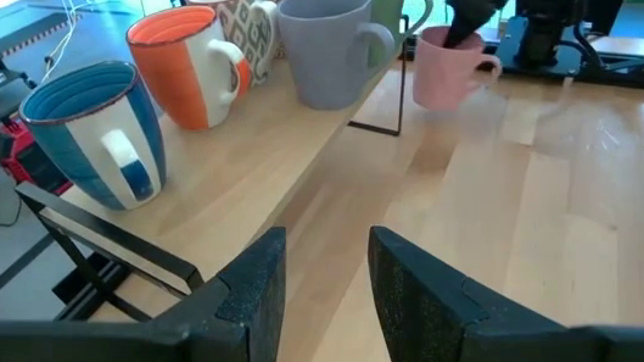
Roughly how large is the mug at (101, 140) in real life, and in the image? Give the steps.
Real span ≈ 12.1 cm
Endpoints: (69, 73), (133, 207)
Span in pixels = √((133 − 69)² + (207 − 73)²) = 148 px
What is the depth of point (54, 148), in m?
0.279
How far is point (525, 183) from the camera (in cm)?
49.5
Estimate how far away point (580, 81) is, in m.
0.633
